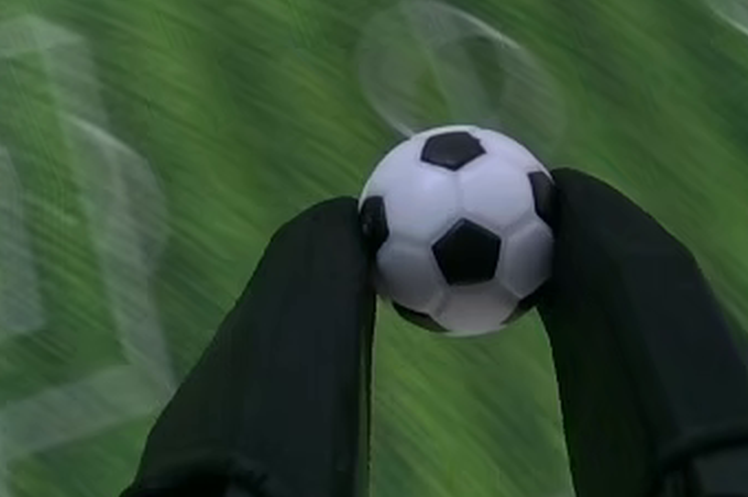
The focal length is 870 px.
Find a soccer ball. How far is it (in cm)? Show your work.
Position in the image: (460, 199)
Endpoints: (457, 126), (457, 335)
Size in the image = 335 - 126 = 209 px
Physical size ~ 2.3 cm
Distance from the camera = focal length * physical size / size in the image = 870 * 2.3 / 209 = 9.6 cm
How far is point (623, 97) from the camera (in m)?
0.178
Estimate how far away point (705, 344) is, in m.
0.066
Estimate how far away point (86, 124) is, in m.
0.159
